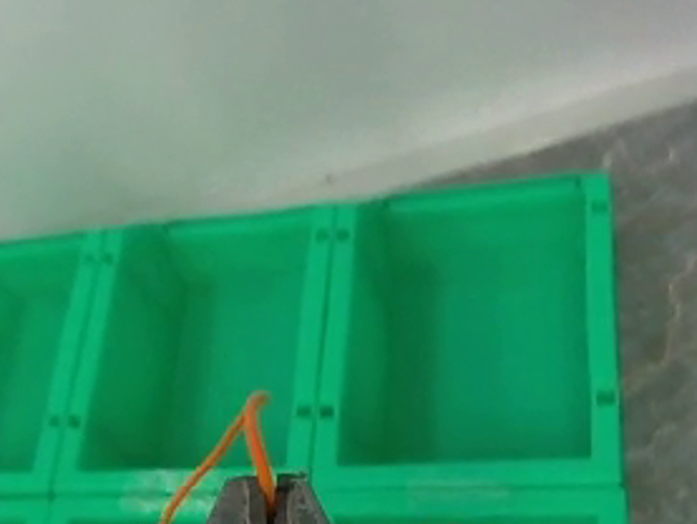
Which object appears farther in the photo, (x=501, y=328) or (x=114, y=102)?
(x=114, y=102)

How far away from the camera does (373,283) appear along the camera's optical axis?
473 millimetres

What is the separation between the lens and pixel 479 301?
50.4 cm

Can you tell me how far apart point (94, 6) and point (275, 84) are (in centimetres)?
10.3

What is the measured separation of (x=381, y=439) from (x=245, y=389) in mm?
94

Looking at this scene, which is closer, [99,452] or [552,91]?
[99,452]

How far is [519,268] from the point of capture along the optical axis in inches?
19.81

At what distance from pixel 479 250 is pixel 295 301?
0.100 meters

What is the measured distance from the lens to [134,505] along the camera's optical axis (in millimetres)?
405

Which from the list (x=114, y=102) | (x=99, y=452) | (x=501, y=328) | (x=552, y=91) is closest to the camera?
(x=99, y=452)

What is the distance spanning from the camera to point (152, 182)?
57.9 centimetres

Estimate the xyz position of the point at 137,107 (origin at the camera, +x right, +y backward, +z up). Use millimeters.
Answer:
(-114, -534, 82)

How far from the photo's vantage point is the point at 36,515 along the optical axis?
0.417m

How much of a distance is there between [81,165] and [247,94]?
0.105m

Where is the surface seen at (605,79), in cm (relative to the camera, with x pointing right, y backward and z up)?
(13.9, -56.3, 9.7)

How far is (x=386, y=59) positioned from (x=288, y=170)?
9.2 cm

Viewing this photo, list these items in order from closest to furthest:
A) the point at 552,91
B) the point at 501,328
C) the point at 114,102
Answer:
the point at 501,328
the point at 114,102
the point at 552,91

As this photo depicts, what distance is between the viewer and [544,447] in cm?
45.3

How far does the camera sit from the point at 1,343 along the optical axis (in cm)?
56.6

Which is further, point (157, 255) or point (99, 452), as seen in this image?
point (157, 255)

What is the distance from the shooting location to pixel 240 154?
571mm

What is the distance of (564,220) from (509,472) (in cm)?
15.6

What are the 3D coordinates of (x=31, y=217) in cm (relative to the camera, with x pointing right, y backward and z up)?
(-19.1, -58.7, 2.6)
